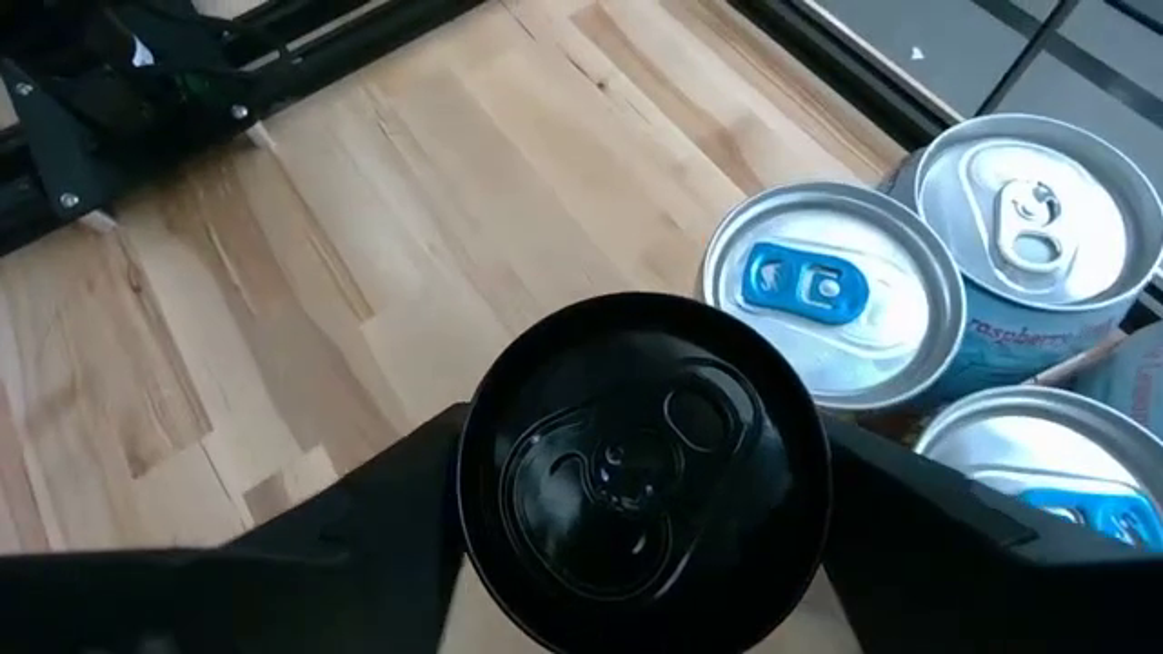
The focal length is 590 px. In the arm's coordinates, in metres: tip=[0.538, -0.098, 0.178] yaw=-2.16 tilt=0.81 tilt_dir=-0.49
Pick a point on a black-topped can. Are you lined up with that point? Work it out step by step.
Black-topped can: at (633, 462)
Going straight down, the gripper lands at: (650, 426)
Offset right in the picture ≈ -0.002 m
Offset up in the picture ≈ -0.011 m
Picture right, in the arm's axes = (cos(yaw), sin(yaw)) = (cos(-2.16), sin(-2.16)) = (-0.556, -0.831)
Picture up, in the arm's axes = (-sin(yaw), cos(yaw)) = (0.831, -0.556)
Move = offset right · picture right + offset up · picture up = -0.002 · (-0.556, -0.831) + (-0.011) · (0.831, -0.556) = (-0.008, 0.008) m
Target = tip + move = (0.538, -0.098) + (-0.008, 0.008) = (0.530, -0.090) m
Distance to move = √((-0.008)² + 0.008²) = 0.011 m
Lined up (within 0.02 m)? 0.011 < 0.02, so yes
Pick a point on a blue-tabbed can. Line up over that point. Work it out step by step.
Blue-tabbed can: at (834, 313)
Going straight down, the gripper lands at: (650, 426)
Offset right in the picture ≈ 0.037 m
Offset up in the picture ≈ 0.022 m
Picture right, in the arm's axes = (cos(yaw), sin(yaw)) = (cos(-2.16), sin(-2.16)) = (-0.556, -0.831)
Picture up, in the arm's axes = (-sin(yaw), cos(yaw)) = (0.831, -0.556)
Move = offset right · picture right + offset up · picture up = 0.037 · (-0.556, -0.831) + 0.022 · (0.831, -0.556) = (-0.002, -0.043) m
Target = tip + move = (0.538, -0.098) + (-0.002, -0.043) = (0.536, -0.141) m
Distance to move = √((-0.002)² + (-0.043)²) = 0.043 m
Lined up before moving (within 0.02 m)? 0.043 ≥ 0.02, so no
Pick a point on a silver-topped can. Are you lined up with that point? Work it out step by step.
Silver-topped can: at (1038, 200)
Going straight down, the gripper lands at: (650, 426)
Offset right in the picture ≈ 0.093 m
Offset up in the picture ≈ 0.056 m
Picture right, in the arm's axes = (cos(yaw), sin(yaw)) = (cos(-2.16), sin(-2.16)) = (-0.556, -0.831)
Picture up, in the arm's axes = (-sin(yaw), cos(yaw)) = (0.831, -0.556)
Move = offset right · picture right + offset up · picture up = 0.093 · (-0.556, -0.831) + 0.056 · (0.831, -0.556) = (-0.005, -0.108) m
Target = tip + move = (0.538, -0.098) + (-0.005, -0.108) = (0.533, -0.206) m
Distance to move = √((-0.005)² + (-0.108)²) = 0.108 m
Lined up (within 0.02 m)? 0.108 ≥ 0.02, so no
